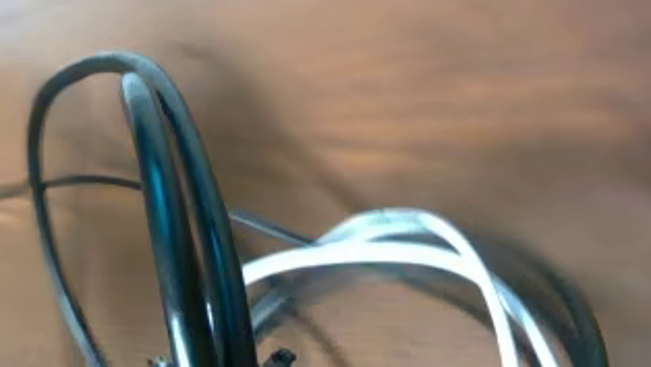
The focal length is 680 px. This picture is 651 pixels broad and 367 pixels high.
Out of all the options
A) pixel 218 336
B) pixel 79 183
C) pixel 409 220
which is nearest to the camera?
pixel 218 336

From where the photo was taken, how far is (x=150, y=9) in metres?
0.468

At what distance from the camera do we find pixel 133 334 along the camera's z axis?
15.10 inches

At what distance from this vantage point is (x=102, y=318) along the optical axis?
0.405 m

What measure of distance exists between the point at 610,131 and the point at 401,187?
0.084 m

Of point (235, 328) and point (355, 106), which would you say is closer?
point (235, 328)

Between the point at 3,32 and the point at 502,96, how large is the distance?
1.713ft

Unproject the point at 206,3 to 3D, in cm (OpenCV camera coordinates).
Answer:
(-7.8, -11.8, 43.1)

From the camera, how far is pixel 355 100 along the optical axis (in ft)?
1.100

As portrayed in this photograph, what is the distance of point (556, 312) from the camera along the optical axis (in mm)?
256

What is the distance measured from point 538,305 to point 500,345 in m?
0.020

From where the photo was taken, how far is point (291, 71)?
36.7 centimetres

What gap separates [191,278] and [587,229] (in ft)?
0.661

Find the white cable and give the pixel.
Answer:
(394, 251)

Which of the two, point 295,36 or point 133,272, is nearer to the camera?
point 295,36

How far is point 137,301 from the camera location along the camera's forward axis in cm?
39.1

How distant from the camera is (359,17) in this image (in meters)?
0.349

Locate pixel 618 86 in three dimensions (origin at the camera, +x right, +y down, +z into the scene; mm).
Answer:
(104, -36, 266)
